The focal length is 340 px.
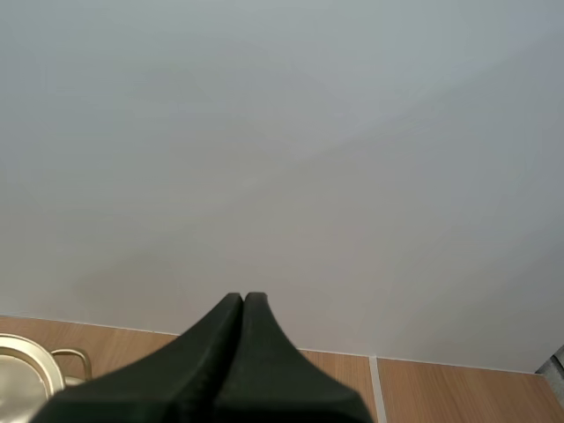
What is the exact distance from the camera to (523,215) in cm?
35.3

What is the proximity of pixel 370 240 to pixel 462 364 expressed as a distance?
31.0 cm

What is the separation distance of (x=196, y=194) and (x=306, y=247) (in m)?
0.139

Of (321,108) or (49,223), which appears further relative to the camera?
(49,223)

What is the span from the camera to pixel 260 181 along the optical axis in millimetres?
351

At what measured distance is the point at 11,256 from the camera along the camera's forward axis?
45.9 centimetres

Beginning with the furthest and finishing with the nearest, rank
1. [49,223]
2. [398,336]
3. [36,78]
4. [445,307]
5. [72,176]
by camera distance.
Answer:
[398,336] → [445,307] → [49,223] → [72,176] → [36,78]

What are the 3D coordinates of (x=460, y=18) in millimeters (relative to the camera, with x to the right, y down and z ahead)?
(130, -145, 250)

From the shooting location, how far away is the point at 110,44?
0.279 metres

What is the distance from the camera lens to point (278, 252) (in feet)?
1.352

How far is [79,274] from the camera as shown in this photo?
47.1 centimetres

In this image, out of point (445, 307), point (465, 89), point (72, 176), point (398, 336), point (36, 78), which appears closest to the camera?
point (465, 89)

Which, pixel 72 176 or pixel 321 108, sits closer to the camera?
pixel 321 108

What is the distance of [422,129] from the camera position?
304mm

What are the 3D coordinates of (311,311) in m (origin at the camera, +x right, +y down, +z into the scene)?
(0.038, 0.135, 0.479)

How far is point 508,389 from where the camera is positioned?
0.508 m

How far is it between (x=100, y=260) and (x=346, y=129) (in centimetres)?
35.8

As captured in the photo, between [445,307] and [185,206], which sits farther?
[445,307]

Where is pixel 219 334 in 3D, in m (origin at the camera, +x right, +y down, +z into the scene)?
(-0.015, 0.029, 0.082)

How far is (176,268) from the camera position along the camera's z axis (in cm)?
44.6

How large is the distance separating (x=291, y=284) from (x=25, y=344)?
29.8 cm

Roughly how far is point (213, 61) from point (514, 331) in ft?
1.693

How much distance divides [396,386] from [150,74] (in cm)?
51.2
